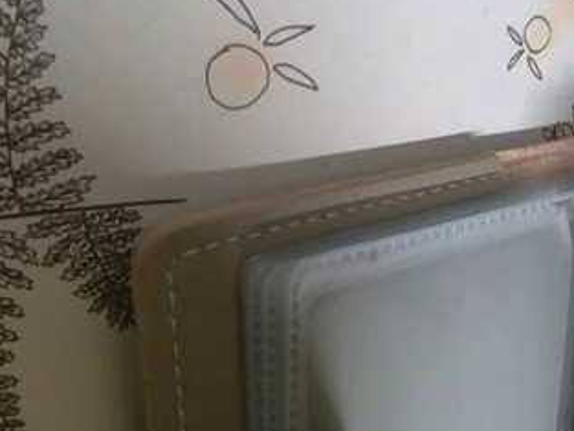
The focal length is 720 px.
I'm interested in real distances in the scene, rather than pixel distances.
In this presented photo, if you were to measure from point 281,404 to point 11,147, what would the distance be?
44 millimetres

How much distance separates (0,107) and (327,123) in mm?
41

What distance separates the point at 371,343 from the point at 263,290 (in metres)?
0.019

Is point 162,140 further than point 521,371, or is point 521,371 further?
point 521,371

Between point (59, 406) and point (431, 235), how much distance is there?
5.1 cm

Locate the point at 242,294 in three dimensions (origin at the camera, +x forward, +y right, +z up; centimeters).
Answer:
(8.3, -0.5, -0.9)

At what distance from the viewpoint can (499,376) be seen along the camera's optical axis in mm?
110

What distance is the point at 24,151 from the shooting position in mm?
75

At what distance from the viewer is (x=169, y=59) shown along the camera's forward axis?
8.1 centimetres

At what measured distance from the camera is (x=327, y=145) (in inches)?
3.76

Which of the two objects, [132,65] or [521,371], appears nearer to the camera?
[132,65]

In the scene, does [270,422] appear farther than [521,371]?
No

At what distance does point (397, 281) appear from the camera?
9.3cm

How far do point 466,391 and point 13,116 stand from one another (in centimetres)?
7.4

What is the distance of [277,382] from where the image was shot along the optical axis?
0.286 feet

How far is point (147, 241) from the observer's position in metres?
0.081

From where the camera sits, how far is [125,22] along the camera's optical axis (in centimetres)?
7.7

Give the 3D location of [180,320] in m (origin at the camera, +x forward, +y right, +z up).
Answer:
(0.080, -0.012, -0.012)

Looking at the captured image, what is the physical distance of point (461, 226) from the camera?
9.7cm

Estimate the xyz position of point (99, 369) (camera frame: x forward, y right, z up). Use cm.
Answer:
(8.5, -2.3, -1.9)
